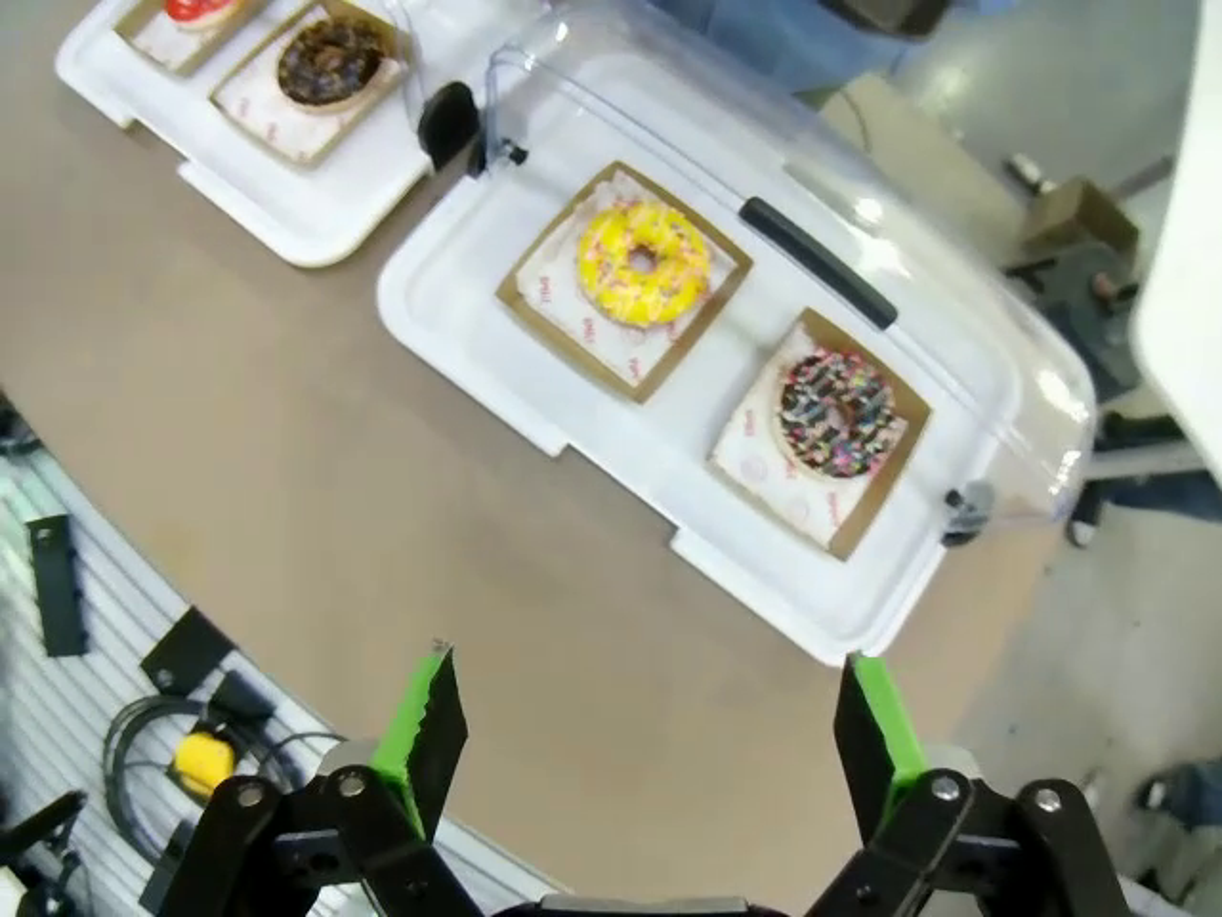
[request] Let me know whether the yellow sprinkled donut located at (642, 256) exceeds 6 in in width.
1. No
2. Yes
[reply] 1
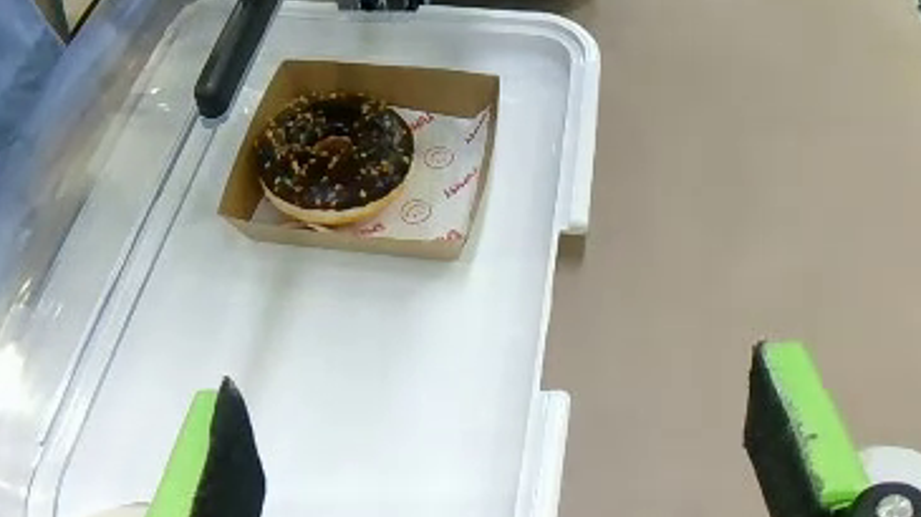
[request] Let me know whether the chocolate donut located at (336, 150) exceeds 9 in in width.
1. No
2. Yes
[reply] 1
